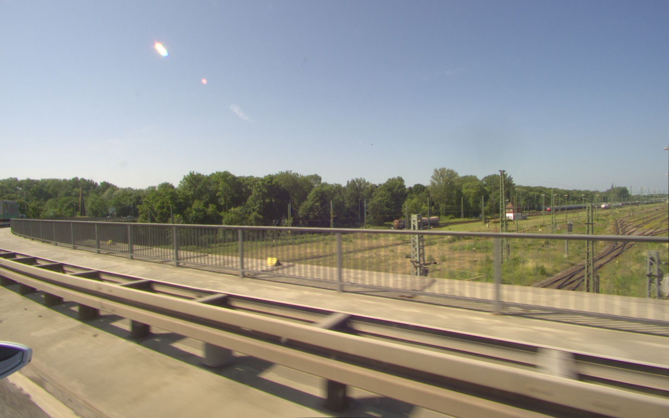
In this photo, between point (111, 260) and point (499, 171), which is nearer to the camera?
point (111, 260)

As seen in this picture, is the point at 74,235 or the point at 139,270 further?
the point at 74,235

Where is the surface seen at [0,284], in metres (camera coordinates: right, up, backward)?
(-6.62, -1.31, -6.77)

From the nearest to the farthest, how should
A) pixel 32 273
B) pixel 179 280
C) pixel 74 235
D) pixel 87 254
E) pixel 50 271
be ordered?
pixel 50 271 < pixel 32 273 < pixel 179 280 < pixel 87 254 < pixel 74 235

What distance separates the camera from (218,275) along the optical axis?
707 cm

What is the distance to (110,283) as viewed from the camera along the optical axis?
454 cm

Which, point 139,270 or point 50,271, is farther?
point 139,270

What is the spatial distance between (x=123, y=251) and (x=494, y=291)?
122 feet

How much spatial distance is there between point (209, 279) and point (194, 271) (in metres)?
1.06

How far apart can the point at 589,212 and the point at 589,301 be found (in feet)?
25.7

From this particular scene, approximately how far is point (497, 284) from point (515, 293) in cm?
286

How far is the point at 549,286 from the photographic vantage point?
40.0 metres

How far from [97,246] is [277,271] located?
295 inches

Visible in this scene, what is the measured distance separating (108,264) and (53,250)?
521cm

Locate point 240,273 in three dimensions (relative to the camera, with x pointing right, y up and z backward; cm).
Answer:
(-202, -119, -730)

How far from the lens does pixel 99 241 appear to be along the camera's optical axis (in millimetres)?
10959

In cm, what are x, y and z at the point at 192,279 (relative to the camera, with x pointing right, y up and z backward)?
(-282, -122, -677)

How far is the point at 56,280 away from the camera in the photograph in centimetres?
429

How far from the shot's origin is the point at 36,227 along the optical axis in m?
16.5

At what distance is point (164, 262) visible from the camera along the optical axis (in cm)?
893

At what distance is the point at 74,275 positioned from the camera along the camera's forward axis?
4.42 meters

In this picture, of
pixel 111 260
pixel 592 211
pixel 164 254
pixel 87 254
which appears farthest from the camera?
pixel 592 211

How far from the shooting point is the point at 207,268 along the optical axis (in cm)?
799
